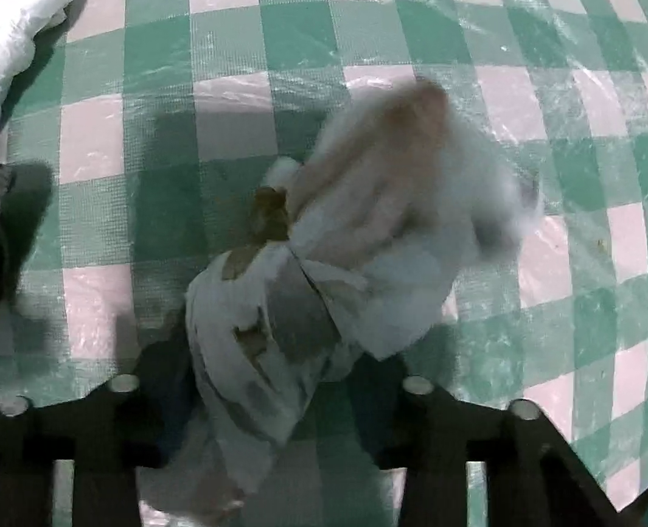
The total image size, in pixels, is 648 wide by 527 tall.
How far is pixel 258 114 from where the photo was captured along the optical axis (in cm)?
12.9

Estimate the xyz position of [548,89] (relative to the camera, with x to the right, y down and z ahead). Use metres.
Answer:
(0.108, -0.075, 0.138)

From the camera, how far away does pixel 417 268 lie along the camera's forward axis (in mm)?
84

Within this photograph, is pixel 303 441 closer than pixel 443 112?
No

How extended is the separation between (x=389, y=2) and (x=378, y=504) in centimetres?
20.2

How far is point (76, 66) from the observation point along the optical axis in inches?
4.62

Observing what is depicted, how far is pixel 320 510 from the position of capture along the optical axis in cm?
11.9

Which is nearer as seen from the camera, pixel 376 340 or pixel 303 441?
pixel 376 340

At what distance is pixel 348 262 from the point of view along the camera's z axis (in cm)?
8.4

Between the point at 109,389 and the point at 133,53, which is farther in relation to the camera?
the point at 133,53

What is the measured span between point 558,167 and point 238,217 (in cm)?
13.7

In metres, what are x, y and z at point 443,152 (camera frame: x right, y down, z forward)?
(0.028, -0.024, 0.080)

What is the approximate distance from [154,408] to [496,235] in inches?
3.43

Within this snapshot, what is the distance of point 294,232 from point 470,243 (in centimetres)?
4.1

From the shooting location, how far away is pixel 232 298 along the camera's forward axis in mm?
88

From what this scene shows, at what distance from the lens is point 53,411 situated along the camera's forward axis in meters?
0.063

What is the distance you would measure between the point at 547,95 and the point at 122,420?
7.69 inches

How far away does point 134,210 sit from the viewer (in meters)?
0.123

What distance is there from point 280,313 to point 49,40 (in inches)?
6.33

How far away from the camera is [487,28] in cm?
13.6

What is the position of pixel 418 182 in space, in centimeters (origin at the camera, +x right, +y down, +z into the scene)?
(2.1, -1.7, 8.1)
